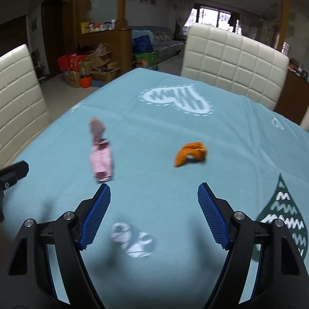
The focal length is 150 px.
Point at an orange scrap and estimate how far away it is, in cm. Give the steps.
Pixel: (189, 152)
Opposite edges: (175, 157), (206, 149)
Size in the image = √((206 − 175)² + (157 − 149)²) = 32 px
Real size ≈ 4.4 cm
Depth = focal length × real size / size in the image = 150 × 4.4 / 32 = 20.6 cm
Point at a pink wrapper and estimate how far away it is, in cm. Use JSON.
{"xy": [100, 156], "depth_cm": 18.6}
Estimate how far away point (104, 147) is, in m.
0.21
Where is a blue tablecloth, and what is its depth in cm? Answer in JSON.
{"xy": [238, 129], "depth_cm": 26.9}
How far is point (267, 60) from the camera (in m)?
0.34
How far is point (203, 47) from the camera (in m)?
0.42
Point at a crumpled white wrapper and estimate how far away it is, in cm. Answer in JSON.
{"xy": [130, 240], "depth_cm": 13.6}
